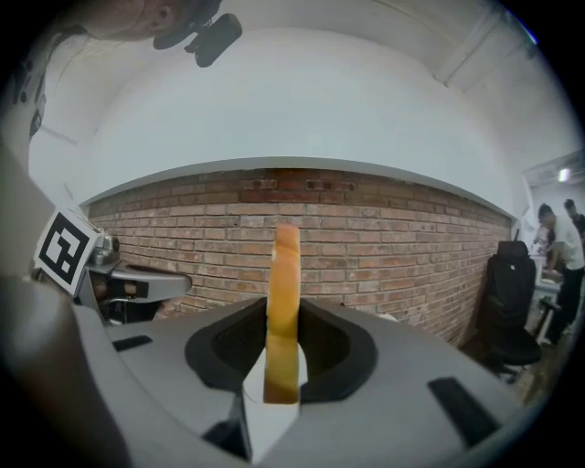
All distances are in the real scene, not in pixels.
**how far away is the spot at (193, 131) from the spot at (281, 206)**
52.9 cm or so.

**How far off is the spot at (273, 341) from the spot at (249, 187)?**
Around 60.4 cm, point to point.

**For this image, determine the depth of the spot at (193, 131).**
Close to 45.2 cm.

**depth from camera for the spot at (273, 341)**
Roughly 8.4 cm from the viewpoint.

